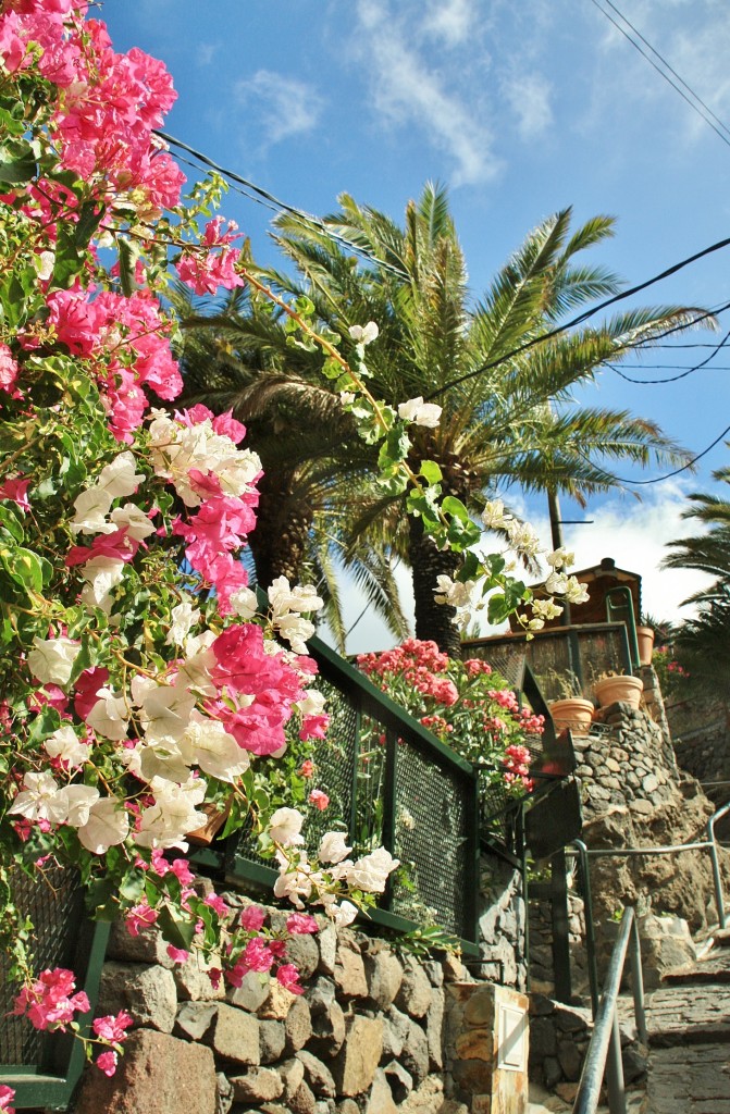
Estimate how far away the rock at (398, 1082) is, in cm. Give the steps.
Opposite edges: (391, 1060), (406, 1099)
Real span ≈ 18.5 cm
Span in the image = √((406 - 391)² + (1099 - 1060)²) = 42 px
Focal length ≈ 960 px
Distance = focal length × real span / span in the image = 960 × 18.5 / 42 = 422.9 cm
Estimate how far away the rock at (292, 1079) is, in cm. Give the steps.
Opposite edges: (287, 1059), (295, 1094)
Real span ≈ 13.0 cm
Span in the image = √((295 - 287)² + (1094 - 1059)²) = 36 px
Distance = focal length × real span / span in the image = 960 × 13.0 / 36 = 346.7 cm
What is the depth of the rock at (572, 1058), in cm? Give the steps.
Opposite edges: (570, 1041), (571, 1082)
Real span ≈ 28.0 cm
Span in the image = √((571 - 570)² + (1082 - 1041)²) = 41 px
Distance = focal length × real span / span in the image = 960 × 28.0 / 41 = 655.6 cm
